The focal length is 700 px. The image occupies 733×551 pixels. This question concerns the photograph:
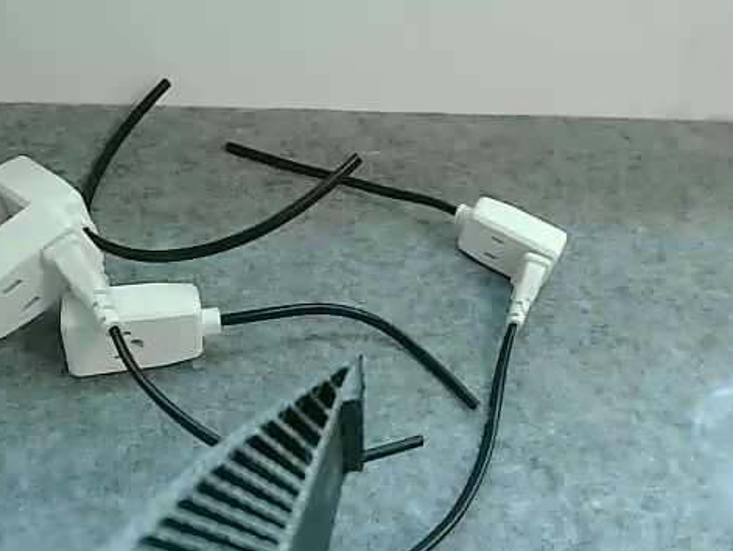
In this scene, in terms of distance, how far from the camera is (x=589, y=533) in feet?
0.863

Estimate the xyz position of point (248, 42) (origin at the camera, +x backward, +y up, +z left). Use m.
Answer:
(-0.394, 0.129, 0.065)

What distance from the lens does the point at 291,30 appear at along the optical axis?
395mm

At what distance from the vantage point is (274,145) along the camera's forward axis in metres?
0.400

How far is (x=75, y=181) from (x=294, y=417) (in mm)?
283

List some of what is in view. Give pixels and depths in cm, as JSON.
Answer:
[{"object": "grey carpeted tabletop", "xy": [716, 259], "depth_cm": 40.3}, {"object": "single outlet socket", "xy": [509, 234], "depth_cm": 34.0}]

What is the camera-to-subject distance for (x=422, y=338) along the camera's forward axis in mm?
317

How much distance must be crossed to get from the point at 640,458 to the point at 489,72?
0.261m

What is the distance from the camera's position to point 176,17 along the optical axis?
0.376 m

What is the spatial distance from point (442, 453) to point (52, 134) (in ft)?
0.843

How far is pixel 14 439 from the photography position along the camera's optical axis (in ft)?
0.821

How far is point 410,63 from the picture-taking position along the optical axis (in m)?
0.429

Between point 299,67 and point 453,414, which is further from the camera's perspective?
point 299,67

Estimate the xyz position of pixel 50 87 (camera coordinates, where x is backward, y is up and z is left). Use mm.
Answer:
(-386, 100, 168)

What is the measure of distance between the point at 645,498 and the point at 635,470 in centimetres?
1.2

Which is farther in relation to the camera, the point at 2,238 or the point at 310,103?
the point at 310,103

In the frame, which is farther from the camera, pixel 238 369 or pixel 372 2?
pixel 372 2

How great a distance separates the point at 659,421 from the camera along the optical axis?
30.9cm
